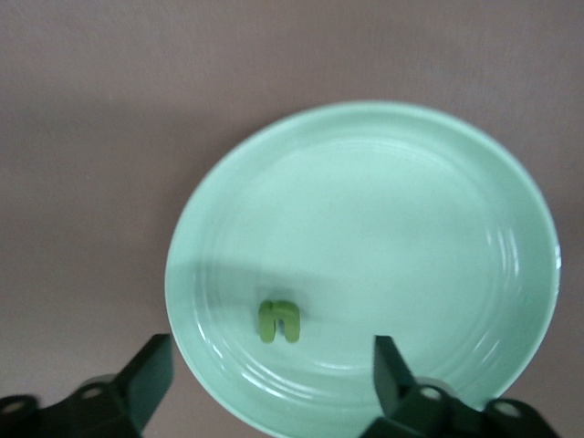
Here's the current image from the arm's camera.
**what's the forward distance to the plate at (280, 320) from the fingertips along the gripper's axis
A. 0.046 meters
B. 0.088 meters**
A

